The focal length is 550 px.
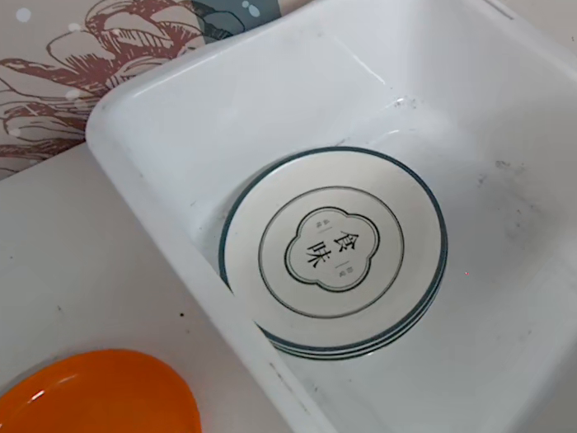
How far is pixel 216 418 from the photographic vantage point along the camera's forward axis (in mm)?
453

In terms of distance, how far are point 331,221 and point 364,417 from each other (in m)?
0.155

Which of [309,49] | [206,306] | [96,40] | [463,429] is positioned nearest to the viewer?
[206,306]

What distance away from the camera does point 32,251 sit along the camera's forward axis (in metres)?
0.552

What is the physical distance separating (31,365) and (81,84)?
9.27 inches

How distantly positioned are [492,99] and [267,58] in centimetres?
20.0

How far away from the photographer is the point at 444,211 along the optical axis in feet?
1.669

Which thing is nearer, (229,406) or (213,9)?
(229,406)

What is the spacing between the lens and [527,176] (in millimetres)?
492

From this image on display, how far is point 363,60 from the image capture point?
52.4 cm

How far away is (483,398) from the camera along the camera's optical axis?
1.371 ft

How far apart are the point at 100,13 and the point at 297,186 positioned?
0.226 metres

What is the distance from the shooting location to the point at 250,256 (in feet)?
1.618

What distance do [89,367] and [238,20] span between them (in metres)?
0.339

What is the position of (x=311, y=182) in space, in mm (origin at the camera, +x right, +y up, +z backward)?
(24, 29, -525)

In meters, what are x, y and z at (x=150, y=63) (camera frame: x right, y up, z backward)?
(-0.128, 0.145, -0.612)

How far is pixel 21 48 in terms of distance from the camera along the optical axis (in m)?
0.548

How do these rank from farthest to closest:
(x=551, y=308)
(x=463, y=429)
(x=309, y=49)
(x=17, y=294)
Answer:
(x=17, y=294) > (x=309, y=49) > (x=551, y=308) > (x=463, y=429)

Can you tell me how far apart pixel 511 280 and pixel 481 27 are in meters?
0.208

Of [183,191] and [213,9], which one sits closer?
[183,191]

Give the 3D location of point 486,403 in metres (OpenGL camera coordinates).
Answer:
(0.149, -0.134, -0.417)

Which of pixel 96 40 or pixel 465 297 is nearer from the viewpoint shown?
pixel 465 297

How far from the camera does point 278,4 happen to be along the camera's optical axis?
2.081 feet
